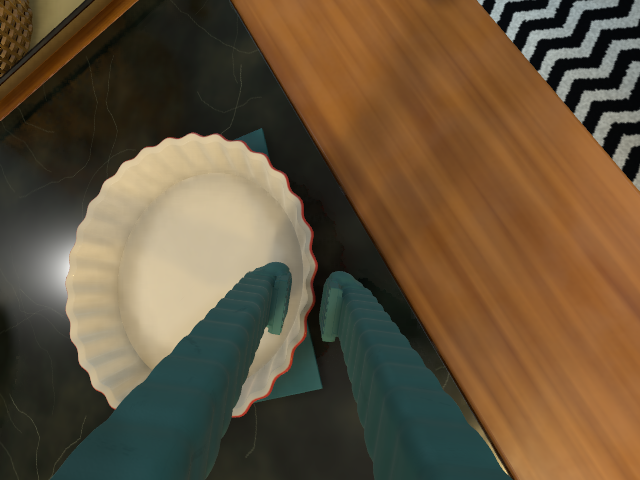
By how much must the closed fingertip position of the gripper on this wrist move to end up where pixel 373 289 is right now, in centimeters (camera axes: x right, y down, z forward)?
(5.6, -0.3, 3.6)

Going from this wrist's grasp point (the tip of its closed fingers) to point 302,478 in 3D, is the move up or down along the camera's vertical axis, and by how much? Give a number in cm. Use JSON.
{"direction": "down", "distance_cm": 15.5}

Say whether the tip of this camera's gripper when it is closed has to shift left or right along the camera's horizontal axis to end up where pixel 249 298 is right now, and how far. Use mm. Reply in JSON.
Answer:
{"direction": "left", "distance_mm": 27}

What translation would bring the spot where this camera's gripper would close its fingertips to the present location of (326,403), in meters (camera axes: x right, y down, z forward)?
(0.016, 0.093, 0.036)

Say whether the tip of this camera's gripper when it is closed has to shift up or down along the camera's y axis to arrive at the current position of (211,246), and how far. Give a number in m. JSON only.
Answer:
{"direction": "up", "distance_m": 0.039}

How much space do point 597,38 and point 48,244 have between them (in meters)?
1.37

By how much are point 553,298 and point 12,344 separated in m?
0.56

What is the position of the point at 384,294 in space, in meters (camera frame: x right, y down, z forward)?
(0.054, 0.046, 0.332)

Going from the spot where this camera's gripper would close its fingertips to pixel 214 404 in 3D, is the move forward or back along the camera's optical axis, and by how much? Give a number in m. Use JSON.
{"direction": "back", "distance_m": 0.188}

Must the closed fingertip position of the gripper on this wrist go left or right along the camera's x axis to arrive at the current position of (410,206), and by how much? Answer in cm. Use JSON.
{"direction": "right", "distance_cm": 8.8}

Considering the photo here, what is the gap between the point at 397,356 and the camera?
0.16m

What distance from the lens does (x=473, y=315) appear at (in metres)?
0.31

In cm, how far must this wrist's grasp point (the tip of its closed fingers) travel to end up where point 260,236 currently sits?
9.3

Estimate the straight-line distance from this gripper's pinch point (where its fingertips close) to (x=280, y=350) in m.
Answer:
0.07

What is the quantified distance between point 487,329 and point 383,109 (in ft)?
0.68

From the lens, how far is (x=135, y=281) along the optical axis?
1.328 feet

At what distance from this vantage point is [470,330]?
0.31 meters

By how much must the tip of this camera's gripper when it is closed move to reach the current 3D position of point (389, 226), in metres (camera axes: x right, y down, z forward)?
(0.070, -0.057, 0.040)

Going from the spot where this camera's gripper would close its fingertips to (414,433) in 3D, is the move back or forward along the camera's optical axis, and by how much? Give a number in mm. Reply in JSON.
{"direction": "back", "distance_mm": 195}

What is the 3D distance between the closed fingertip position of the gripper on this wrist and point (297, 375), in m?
0.09
